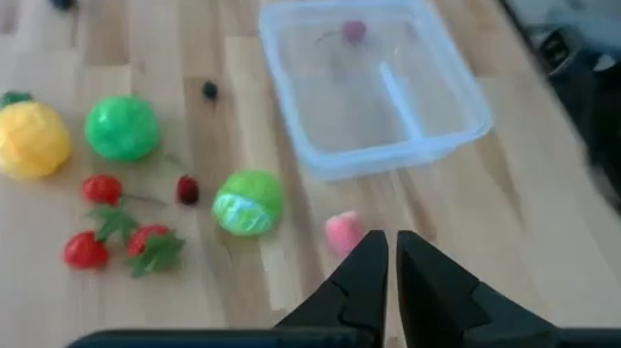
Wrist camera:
range to the yellow fruit at pixel 24,140 from gripper tips: 296 mm
